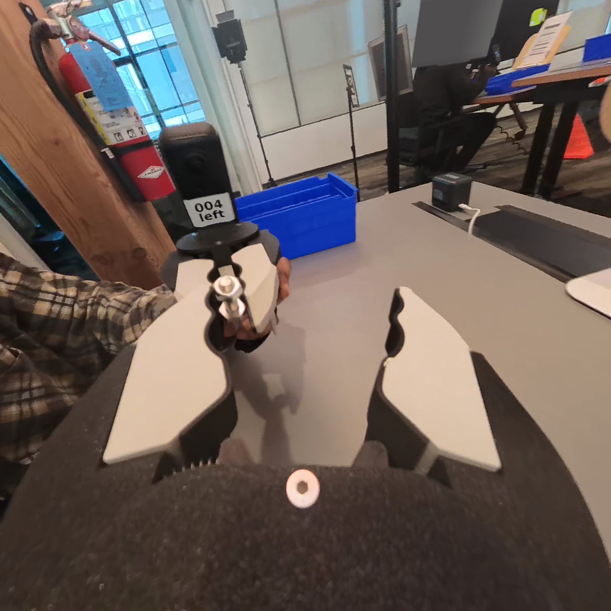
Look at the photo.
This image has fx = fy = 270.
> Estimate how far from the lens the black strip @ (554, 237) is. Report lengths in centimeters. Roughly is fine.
Approx. 41 centimeters.
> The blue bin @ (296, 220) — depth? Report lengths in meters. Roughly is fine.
Approx. 0.49 meters.
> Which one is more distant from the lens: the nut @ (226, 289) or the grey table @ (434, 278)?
The grey table.
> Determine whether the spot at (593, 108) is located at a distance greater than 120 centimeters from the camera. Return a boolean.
True
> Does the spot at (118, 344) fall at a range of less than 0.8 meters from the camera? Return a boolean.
True
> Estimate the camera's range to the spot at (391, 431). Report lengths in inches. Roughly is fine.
Approx. 3 inches.
